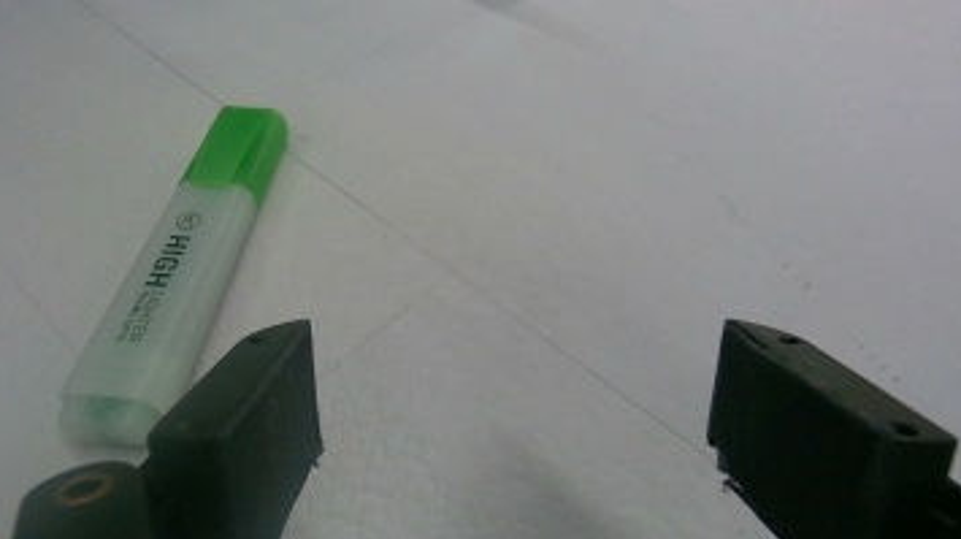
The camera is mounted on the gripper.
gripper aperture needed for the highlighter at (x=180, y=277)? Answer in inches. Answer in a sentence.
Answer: For the highlighter at (x=180, y=277), the width is 1.0 in.
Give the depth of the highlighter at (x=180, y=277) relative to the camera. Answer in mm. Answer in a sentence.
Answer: From the lens, the highlighter at (x=180, y=277) is about 156 mm away.
